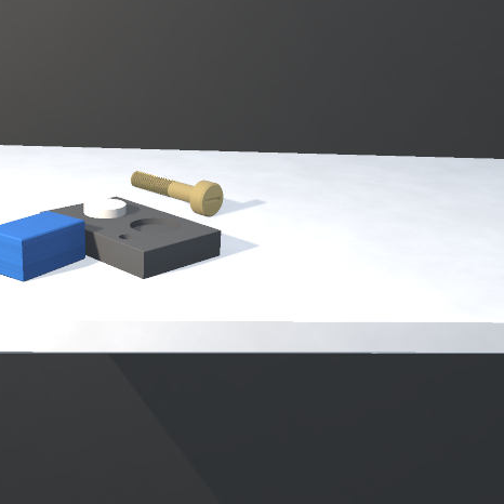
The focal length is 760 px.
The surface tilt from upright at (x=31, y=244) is 1 deg.
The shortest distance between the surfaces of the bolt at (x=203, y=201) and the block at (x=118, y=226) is 6.6 cm.
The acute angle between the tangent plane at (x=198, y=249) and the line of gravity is 0 deg.
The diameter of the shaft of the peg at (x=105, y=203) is 4.1 cm.
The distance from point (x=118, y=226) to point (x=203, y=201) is 14.0 cm.
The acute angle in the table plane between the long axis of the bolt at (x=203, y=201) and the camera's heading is 52 deg.
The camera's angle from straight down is 71 deg.
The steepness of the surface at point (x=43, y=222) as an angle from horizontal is 0 deg.
